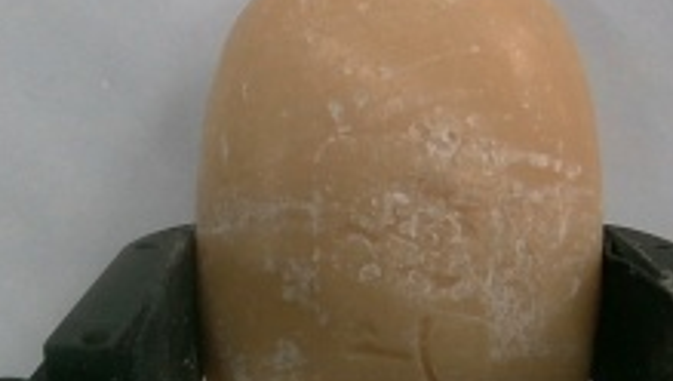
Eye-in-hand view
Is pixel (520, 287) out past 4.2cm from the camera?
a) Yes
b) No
a) Yes
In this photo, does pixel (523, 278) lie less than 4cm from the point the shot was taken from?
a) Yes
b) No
b) No
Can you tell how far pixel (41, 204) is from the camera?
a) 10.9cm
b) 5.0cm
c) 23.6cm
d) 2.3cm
a) 10.9cm
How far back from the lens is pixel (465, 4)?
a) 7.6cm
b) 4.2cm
a) 7.6cm
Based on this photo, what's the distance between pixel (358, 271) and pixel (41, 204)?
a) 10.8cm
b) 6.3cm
b) 6.3cm
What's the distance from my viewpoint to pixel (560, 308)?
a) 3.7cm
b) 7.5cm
b) 7.5cm
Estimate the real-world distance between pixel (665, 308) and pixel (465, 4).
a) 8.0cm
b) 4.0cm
b) 4.0cm
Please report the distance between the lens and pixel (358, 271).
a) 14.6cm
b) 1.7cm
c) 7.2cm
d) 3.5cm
c) 7.2cm
